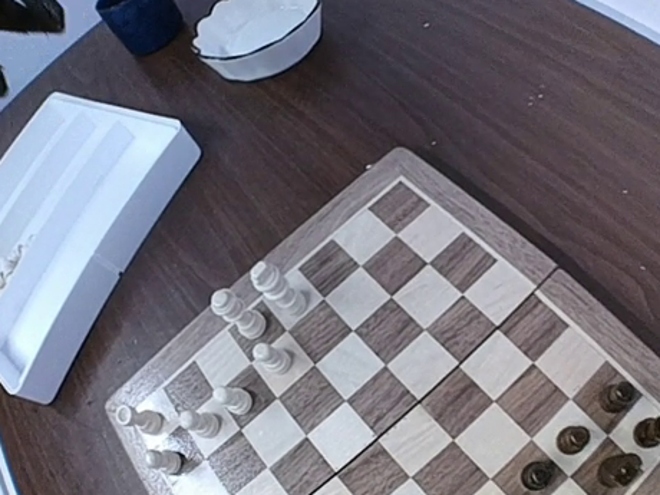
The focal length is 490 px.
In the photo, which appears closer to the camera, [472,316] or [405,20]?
[472,316]

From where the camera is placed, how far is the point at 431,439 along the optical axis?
24.4 centimetres

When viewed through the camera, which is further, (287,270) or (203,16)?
(203,16)

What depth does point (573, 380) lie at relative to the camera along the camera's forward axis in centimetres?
23.5

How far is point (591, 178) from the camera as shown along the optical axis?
1.028ft

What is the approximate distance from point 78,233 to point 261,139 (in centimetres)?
20.4

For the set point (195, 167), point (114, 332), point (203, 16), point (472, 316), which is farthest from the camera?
point (203, 16)

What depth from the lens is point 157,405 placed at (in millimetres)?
301

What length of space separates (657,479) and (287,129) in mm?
379

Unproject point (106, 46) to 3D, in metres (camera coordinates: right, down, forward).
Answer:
(-0.325, -0.291, 0.616)

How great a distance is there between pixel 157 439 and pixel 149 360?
0.185 ft

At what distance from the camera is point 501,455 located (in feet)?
0.751

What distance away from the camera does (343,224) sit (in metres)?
0.325

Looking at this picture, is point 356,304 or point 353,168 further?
point 353,168

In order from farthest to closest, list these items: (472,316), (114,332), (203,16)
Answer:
(203,16) → (114,332) → (472,316)

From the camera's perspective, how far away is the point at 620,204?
29.8 centimetres

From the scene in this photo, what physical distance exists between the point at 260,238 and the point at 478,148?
17.9cm

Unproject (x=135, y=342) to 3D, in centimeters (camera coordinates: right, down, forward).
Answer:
(-15.5, 7.3, 36.1)

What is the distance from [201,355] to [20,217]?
0.314m

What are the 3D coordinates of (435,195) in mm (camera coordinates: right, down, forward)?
(69, -34, 315)

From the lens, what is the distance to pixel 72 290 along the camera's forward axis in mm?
354

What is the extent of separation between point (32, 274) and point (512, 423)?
0.436m

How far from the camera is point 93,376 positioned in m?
0.358
